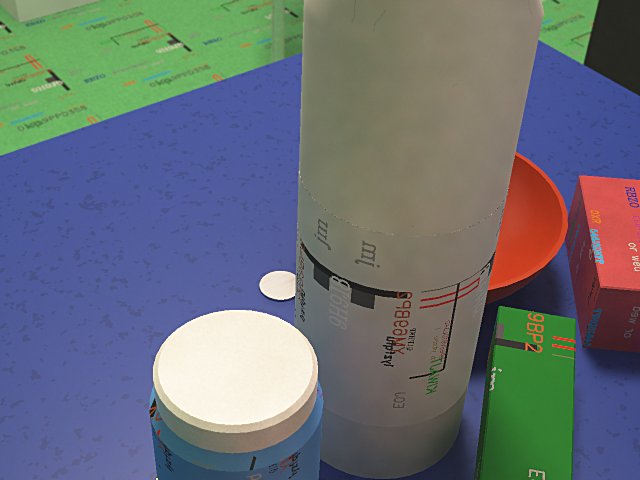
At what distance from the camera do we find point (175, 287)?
1.882 ft

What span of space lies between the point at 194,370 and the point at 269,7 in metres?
2.602

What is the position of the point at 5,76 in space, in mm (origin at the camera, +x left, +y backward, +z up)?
(808, -2502, 420)

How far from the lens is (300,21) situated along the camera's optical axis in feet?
9.146

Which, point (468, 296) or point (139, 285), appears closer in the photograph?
point (468, 296)

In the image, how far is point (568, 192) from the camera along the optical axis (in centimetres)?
65.9

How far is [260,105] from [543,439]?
14.56 inches

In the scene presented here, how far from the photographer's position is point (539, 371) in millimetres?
481

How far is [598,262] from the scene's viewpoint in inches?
20.95

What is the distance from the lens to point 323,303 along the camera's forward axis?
1.370ft

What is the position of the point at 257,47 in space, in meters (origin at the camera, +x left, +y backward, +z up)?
(0.171, -2.664, 0.527)

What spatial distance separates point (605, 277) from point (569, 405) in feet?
0.294

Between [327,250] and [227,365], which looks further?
[327,250]

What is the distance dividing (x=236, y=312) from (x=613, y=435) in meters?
0.235

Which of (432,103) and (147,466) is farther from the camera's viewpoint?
(147,466)

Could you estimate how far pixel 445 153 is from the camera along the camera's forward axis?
1.152ft

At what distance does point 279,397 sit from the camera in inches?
13.44
